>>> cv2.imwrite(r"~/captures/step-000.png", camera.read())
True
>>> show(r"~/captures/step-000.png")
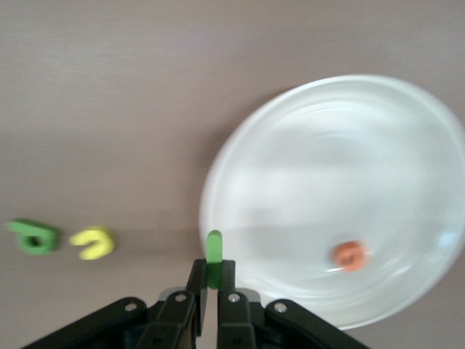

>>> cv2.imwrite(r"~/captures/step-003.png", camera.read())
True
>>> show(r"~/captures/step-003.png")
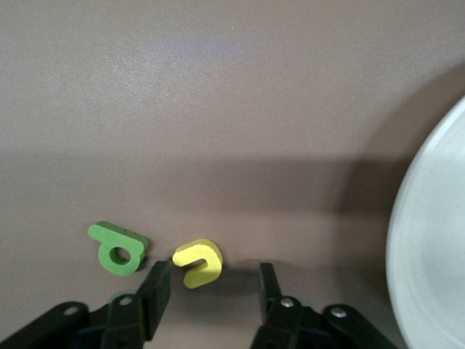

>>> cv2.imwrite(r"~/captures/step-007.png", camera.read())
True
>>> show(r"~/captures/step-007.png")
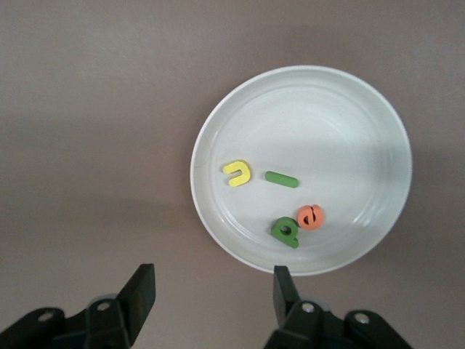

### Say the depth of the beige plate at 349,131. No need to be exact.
0.26 m.

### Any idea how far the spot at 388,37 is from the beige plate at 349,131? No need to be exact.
0.09 m.

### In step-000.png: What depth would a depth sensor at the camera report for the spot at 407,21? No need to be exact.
0.20 m.

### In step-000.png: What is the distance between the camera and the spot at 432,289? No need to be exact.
0.25 m.

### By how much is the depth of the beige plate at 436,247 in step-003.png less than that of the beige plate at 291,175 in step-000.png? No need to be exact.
0.07 m.

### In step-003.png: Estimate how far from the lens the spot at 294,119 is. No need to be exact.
0.15 m.

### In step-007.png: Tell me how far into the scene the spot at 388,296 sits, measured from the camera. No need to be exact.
0.31 m.

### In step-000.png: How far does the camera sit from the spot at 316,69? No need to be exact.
0.20 m.

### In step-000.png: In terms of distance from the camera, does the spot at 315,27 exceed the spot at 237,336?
Yes.

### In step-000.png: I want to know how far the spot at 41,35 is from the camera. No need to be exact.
0.19 m.

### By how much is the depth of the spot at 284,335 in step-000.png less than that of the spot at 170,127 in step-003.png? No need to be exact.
0.05 m.

